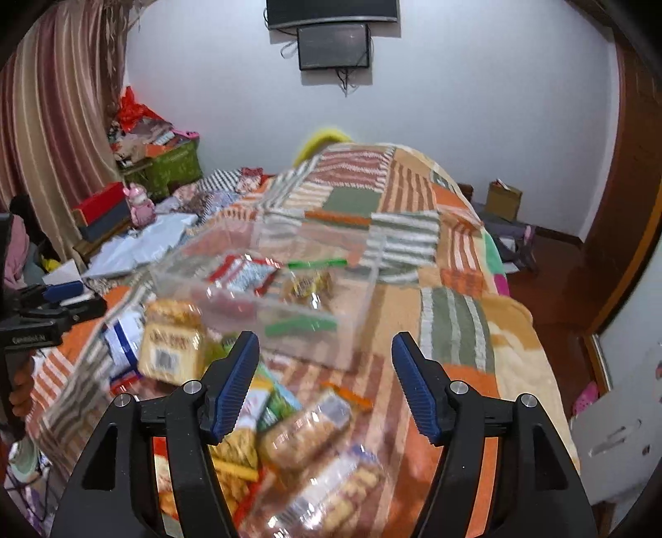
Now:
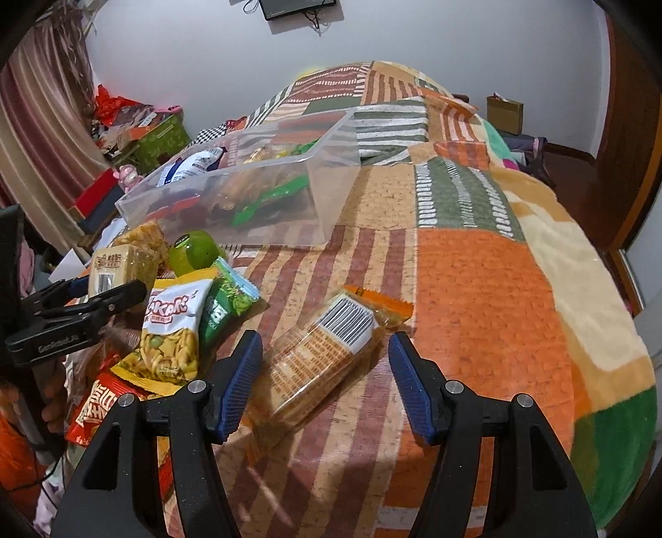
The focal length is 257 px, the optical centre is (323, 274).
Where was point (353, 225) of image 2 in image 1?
[368, 351]
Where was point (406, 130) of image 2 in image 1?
[418, 247]
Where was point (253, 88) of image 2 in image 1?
[271, 135]
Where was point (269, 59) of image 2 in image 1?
[293, 109]
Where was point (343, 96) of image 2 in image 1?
[365, 188]
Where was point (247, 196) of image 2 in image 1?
[296, 326]
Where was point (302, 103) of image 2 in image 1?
[326, 186]
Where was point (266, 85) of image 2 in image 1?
[289, 136]
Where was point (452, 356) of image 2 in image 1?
[427, 459]
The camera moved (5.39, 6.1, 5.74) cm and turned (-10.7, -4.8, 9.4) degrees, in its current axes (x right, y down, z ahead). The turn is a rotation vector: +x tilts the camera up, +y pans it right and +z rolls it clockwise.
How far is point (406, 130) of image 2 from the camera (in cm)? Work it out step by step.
Match in image 1: (418, 247)
Lens distortion: too large to triangulate
Depth by eye ≈ 30.9 cm
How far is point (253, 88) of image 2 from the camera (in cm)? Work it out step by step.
Match in image 1: (271, 135)
Lens distortion: too large to triangulate
Depth by eye ≈ 125.2 cm
